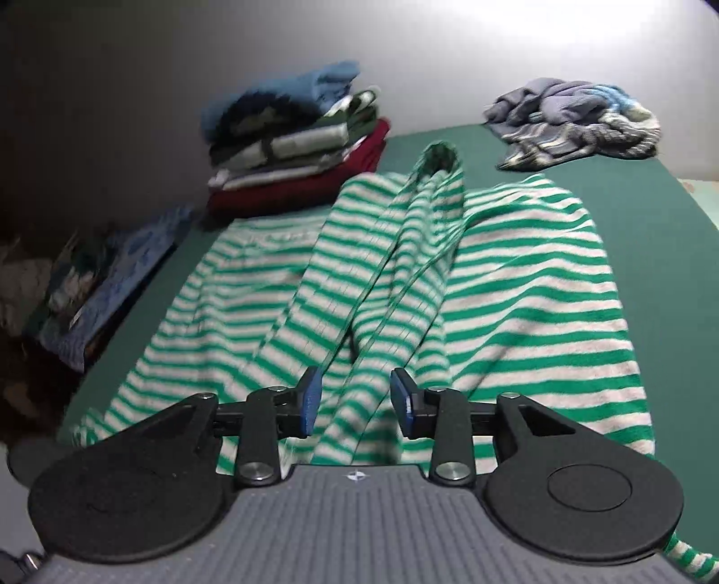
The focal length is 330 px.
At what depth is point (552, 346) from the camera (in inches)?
7.62

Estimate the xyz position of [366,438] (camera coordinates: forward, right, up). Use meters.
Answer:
(0.184, 0.006, -0.088)

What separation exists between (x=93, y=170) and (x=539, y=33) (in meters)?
1.188

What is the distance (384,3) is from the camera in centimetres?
39.8

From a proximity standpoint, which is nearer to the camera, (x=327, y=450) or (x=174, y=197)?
(x=327, y=450)

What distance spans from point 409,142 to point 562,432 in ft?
1.789

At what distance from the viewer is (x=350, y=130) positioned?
0.423 m

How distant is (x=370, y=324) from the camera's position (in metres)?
0.242

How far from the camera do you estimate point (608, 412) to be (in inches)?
5.78

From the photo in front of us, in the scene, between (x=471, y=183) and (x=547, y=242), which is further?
(x=471, y=183)

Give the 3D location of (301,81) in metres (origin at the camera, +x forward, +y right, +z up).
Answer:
(0.358, -0.068, 0.261)

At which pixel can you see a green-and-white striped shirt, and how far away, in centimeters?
(516,292), 23.0 centimeters

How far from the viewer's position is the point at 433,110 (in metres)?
0.523

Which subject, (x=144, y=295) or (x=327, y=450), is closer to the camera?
(x=327, y=450)

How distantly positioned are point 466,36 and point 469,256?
42.1cm

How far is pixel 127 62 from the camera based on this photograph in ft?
1.646

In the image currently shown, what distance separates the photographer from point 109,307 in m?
0.499

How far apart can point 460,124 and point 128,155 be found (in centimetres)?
82.0
